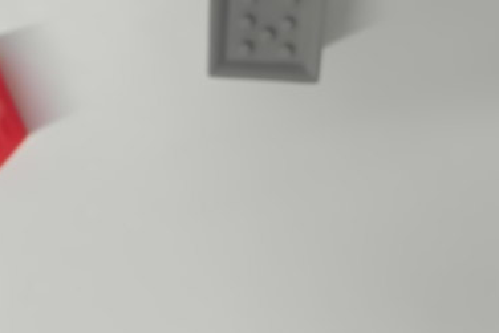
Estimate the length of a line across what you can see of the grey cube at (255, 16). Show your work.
Real size ≈ 5.3 cm
Edge pixels: (210, 14), (322, 21)
Size in pixels = √((322 - 210)² + (21 - 14)²) = 112 px
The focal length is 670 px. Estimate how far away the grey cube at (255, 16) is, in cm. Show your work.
Distance = focal length × real size / size in pixels = 670 × 5.3 / 112 = 31.7 cm
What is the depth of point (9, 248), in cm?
41.4
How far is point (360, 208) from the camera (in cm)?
40.3
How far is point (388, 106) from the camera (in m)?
0.384
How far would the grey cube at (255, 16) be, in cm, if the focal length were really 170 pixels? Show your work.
Distance = focal length × real size / size in pixels = 170 × 5.3 / 112 = 8.0 cm
